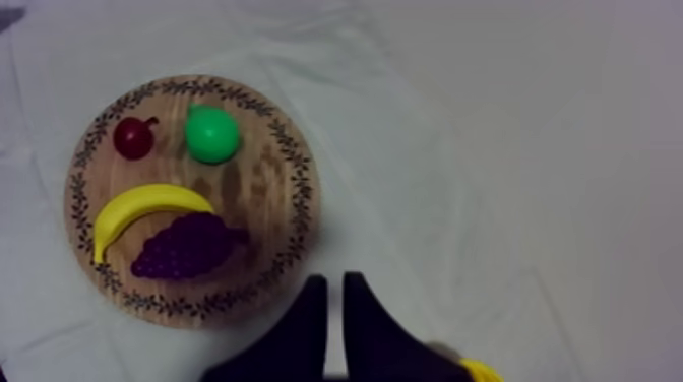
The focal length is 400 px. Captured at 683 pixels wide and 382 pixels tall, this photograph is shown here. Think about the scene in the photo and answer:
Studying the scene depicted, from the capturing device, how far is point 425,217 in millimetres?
511

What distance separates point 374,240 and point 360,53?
0.279 metres

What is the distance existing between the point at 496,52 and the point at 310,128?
29.8cm

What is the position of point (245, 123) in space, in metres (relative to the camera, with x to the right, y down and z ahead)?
(-0.131, -0.085, 0.470)

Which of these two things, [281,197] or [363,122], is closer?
[281,197]

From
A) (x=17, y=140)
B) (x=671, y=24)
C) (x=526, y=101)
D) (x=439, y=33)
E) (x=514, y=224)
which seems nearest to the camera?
(x=671, y=24)

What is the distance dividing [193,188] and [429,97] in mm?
362

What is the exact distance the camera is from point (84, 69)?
423mm

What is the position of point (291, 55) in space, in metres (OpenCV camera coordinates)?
(-0.085, -0.192, 0.526)

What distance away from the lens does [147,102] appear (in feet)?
1.439

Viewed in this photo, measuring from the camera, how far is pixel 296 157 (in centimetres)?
47.0

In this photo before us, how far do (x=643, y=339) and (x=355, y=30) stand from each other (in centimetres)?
62.7

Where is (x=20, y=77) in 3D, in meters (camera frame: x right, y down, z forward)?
(-0.459, -0.159, 0.388)

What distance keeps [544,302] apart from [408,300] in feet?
0.769

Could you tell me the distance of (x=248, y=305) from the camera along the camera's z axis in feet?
1.316

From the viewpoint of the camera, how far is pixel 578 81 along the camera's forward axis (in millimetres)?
448

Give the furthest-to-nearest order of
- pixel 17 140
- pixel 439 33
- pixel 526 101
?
pixel 439 33 → pixel 526 101 → pixel 17 140

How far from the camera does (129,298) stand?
363mm

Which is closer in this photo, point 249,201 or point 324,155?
point 249,201

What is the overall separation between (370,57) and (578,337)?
1.777 ft

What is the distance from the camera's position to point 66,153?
1.272ft

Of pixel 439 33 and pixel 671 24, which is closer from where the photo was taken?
pixel 671 24

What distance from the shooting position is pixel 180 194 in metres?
0.394
